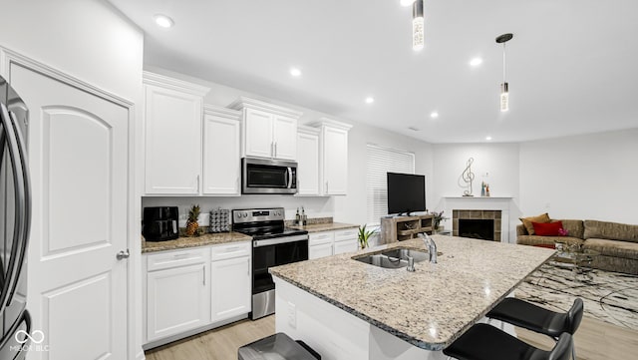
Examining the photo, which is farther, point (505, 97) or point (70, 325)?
point (505, 97)

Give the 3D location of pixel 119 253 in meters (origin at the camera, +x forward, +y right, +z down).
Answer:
(1.93, -1.43, 0.53)

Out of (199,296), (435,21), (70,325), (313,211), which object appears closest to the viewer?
(70,325)

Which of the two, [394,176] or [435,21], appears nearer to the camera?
[435,21]

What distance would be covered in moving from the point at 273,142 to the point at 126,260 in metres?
1.91

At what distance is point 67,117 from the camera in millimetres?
1594

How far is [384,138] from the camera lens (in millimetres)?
5594

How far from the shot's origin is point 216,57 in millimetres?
2627

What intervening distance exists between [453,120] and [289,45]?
142 inches

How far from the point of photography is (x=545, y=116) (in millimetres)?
4492

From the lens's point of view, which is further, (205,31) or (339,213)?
(339,213)

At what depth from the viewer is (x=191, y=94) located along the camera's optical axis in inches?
106

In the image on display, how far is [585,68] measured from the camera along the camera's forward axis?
2.76 metres

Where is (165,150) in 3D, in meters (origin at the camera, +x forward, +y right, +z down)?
(2.54, -1.44, -0.28)

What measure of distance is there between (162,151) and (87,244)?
106 centimetres

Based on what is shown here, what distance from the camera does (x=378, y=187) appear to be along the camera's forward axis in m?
5.48

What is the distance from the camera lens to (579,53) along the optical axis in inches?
97.1

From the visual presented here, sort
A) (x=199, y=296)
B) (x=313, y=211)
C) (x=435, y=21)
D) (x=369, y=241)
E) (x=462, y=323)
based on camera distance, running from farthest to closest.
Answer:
(x=369, y=241)
(x=313, y=211)
(x=199, y=296)
(x=435, y=21)
(x=462, y=323)

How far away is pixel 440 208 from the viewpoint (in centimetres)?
700

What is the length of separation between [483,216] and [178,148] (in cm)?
692

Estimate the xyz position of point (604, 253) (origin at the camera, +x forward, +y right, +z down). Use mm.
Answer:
(4836, 5108, 1319)

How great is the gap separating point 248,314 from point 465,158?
640 centimetres

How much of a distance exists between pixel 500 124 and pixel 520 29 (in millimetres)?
3456
